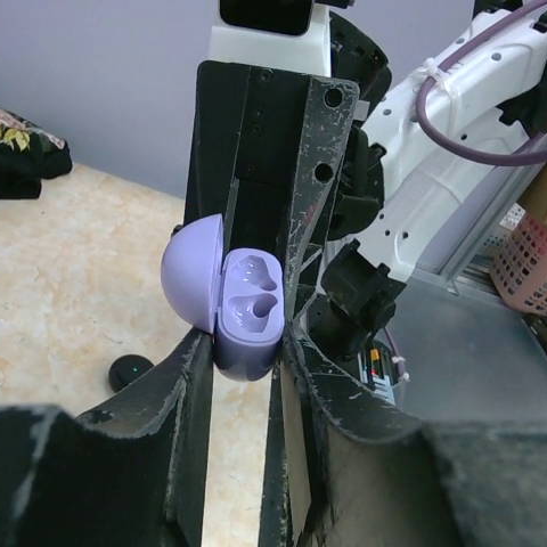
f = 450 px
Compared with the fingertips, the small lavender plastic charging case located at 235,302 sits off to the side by 4 mm left.
